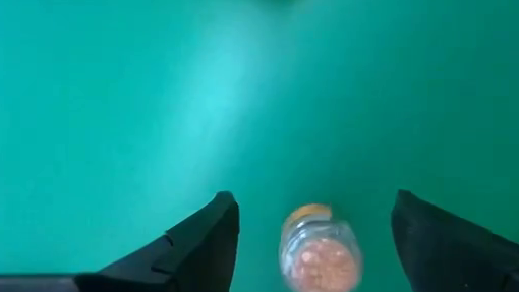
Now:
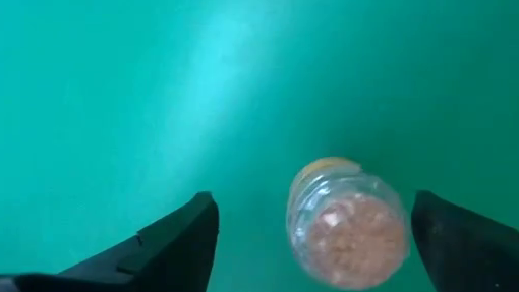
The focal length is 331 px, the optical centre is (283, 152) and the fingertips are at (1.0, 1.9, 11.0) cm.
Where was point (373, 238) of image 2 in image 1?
[336, 269]
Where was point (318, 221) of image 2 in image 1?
[299, 256]
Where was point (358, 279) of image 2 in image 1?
out of view
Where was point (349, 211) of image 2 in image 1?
[319, 250]
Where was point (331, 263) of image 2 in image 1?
[307, 285]
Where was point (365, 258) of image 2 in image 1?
[330, 282]
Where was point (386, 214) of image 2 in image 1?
[343, 252]
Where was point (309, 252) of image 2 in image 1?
[293, 277]
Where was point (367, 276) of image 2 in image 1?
out of view
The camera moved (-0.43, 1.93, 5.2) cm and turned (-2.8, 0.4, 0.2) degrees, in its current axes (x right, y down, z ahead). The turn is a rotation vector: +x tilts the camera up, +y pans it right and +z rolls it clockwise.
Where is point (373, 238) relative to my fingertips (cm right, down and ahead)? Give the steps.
In image 1: (336, 269)
Lens distortion: small
Corrected for the turn = (336, 269) rotated by (2.8, -0.4, -0.2) degrees = (333, 251)
Disparity in x = 333 - 373 = -40 px
Pixels from centre = 333 - 283 = 50 px
Depth = (focal length * move right - pixels from centre * move ahead) / disparity = (331 * (-0.43) - 50 * 5.2) / (-40) = (-142.33 - 260) / (-40) = -402.33 / (-40) = 10.1 cm
Right of the camera = (x - centre x) * depth / focal length = (373 - 283) * 10.1 / 331 = 2.7 cm
Down from the camera = (y - centre y) * depth / focal length = (238 - 152) * 10.1 / 331 = 2.6 cm
Offset = (right, down, depth) - fingertips = (2.7, 2.6, 10.1) - (1.0, 1.9, 11.0) = (1.7, 0.7, -0.9) cm
Would closing now pinch that exact spot? yes
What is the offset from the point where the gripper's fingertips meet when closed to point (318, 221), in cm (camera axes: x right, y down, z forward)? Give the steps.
In image 1: (299, 256)
Lens distortion: small
Corrected for the turn = (299, 256) rotated by (2.8, -0.4, -0.2) degrees = (297, 238)
Disparity in x = 297 - 318 = -21 px
Pixels from centre = 297 - 283 = 14 px
Depth = (focal length * move right - pixels from centre * move ahead) / disparity = (331 * (-0.43) - 14 * 5.2) / (-21) = (-142.33 - 72.8) / (-21) = -215.13 / (-21) = 10.2 cm
Right of the camera = (x - centre x) * depth / focal length = (318 - 283) * 10.2 / 331 = 1.1 cm
Down from the camera = (y - centre y) * depth / focal length = (221 - 152) * 10.2 / 331 = 2.1 cm
Offset = (right, down, depth) - fingertips = (1.1, 2.1, 10.2) - (1.0, 1.9, 11.0) = (0.1, 0.2, -0.8) cm
Would closing now pinch that exact spot? yes
